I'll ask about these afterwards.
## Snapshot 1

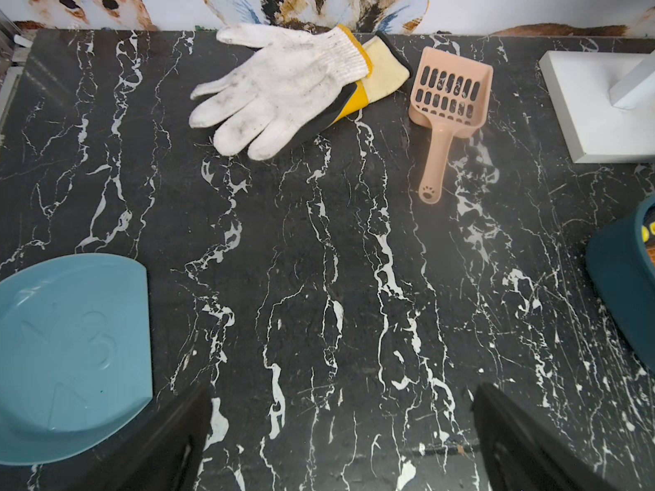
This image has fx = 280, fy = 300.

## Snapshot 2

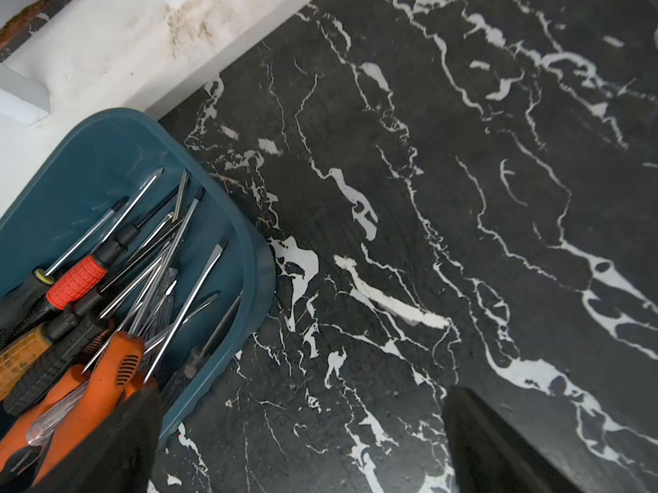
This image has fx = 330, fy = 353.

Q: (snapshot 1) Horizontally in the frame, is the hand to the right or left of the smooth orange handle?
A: left
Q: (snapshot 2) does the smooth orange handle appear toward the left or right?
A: left
